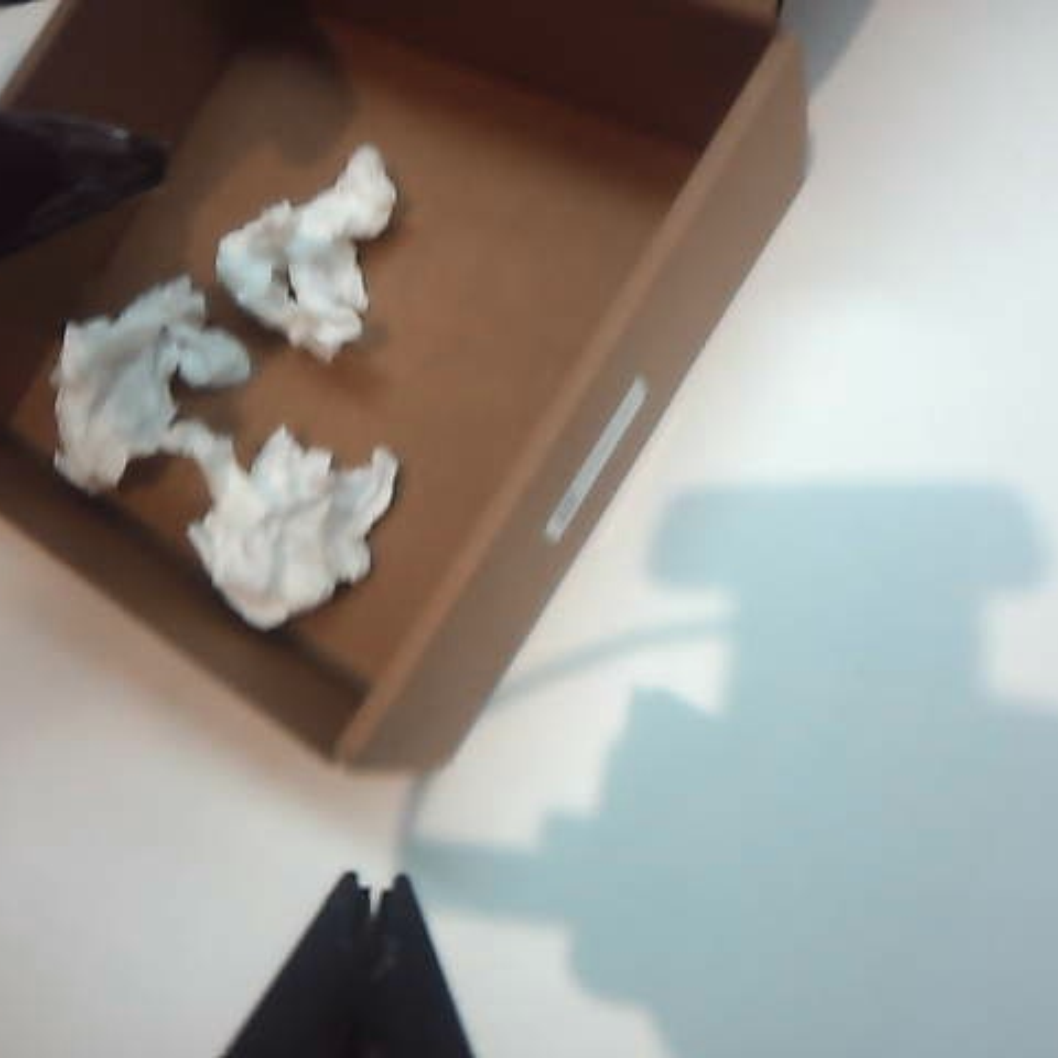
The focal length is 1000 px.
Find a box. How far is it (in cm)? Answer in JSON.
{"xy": [594, 159], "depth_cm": 28.4}
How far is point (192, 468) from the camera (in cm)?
30.6
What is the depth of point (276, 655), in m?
0.265
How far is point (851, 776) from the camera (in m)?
0.232
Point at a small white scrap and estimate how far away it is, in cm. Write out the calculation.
Location: (289, 265)
Edge pixels: (291, 203), (362, 312)
Size in pixels = sqrt((362 - 291)**2 + (312 - 203)**2) = 130 px
Physical size ~ 3.7 cm
Distance from the camera = focal length * physical size / size in pixels = 1000 * 3.7 / 130 = 28.5 cm
